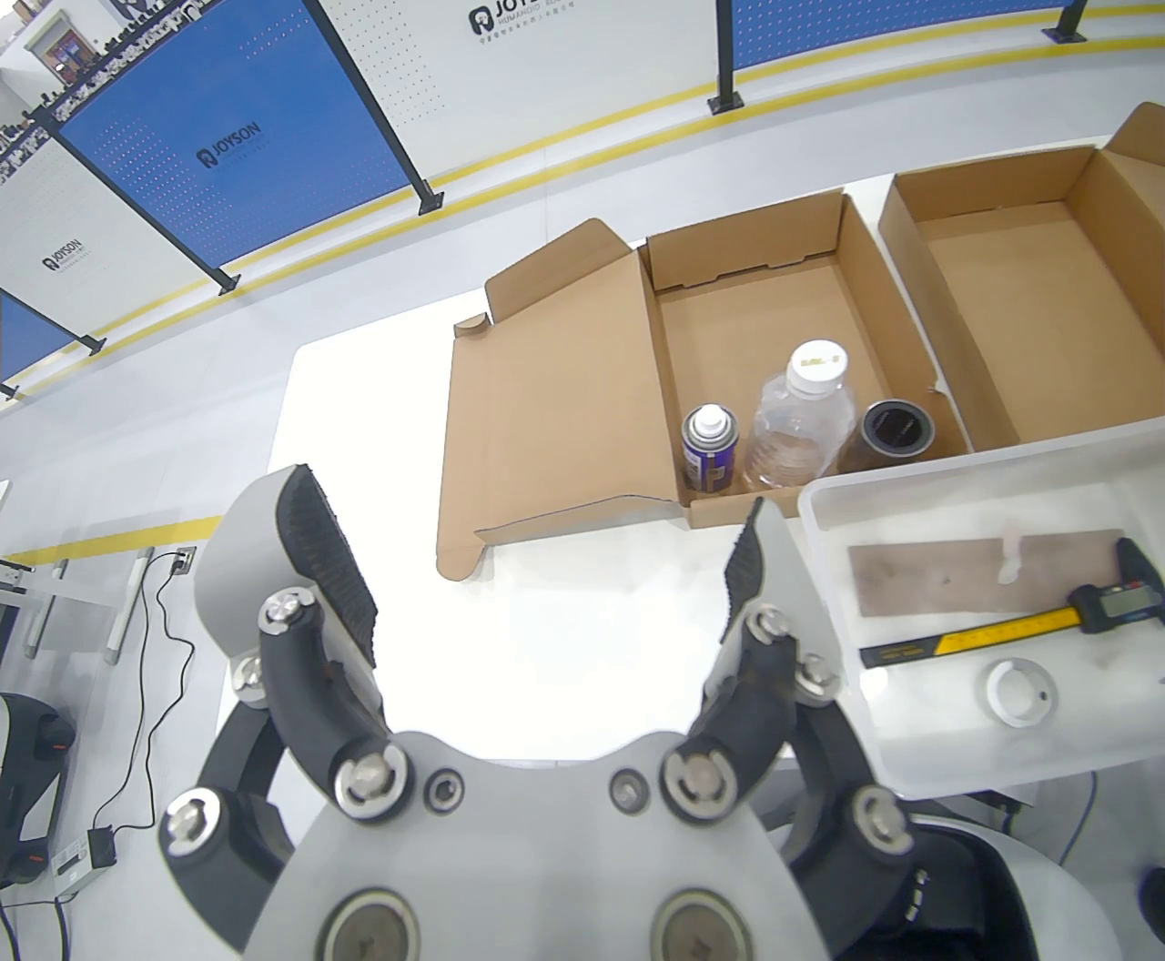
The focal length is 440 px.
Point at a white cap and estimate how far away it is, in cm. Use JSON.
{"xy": [819, 365], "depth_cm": 24.8}
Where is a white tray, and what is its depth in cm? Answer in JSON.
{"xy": [924, 729], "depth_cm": 30.7}
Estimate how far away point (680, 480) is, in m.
0.387
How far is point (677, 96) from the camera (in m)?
1.927
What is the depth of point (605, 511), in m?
0.361
